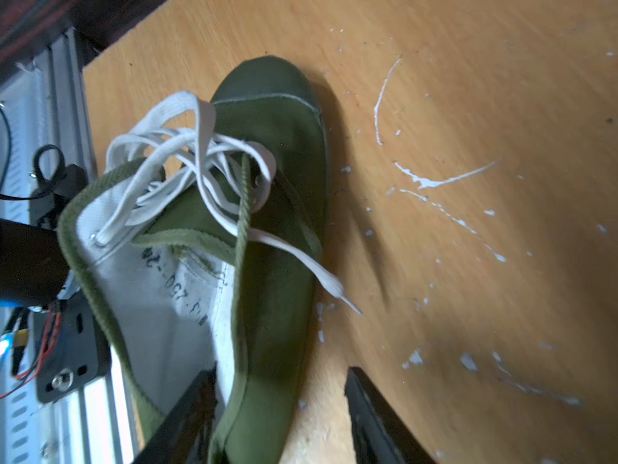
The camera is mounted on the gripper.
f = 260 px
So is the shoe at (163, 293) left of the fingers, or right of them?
The shoe at (163, 293)? left.
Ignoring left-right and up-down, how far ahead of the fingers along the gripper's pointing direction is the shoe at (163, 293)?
About 0.058 metres, forward only.
